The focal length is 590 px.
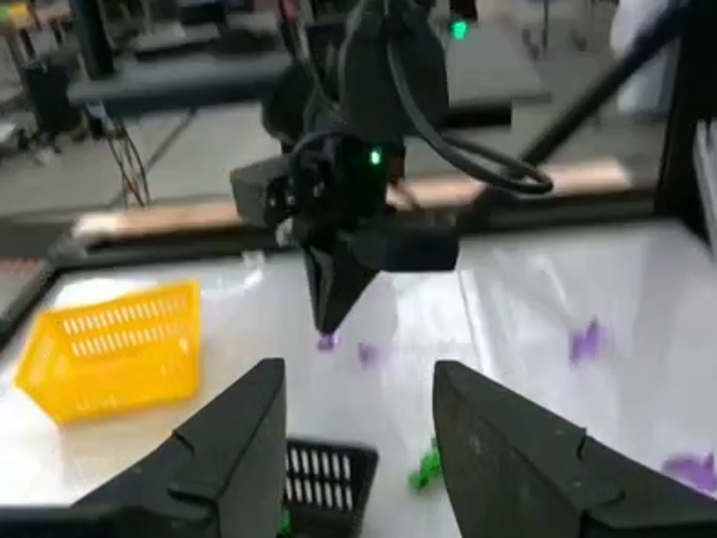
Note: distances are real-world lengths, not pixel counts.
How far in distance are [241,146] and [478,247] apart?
2.992m

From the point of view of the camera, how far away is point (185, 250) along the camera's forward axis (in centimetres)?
69.8

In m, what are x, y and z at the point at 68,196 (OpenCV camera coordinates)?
(-1.590, -0.400, 3.107)

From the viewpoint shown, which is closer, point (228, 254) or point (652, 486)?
point (652, 486)

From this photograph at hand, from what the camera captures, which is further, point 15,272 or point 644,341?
point 15,272

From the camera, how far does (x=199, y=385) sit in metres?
0.501

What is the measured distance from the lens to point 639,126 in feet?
9.958

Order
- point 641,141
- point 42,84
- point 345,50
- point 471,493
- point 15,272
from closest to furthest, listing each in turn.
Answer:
point 471,493, point 345,50, point 15,272, point 641,141, point 42,84

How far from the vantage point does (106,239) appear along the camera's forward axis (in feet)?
2.447

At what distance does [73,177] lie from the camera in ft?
10.952

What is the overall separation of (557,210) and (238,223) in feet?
1.242

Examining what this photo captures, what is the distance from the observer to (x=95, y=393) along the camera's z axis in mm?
466

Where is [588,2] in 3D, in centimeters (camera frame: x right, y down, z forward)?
(156.0, -182.5, 421.6)

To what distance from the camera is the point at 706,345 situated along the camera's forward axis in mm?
493

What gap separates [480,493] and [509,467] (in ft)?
0.037

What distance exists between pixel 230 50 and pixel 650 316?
2.669 ft

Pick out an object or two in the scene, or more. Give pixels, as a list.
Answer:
- trinket (325,345)

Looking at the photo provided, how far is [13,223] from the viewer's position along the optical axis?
287.5cm
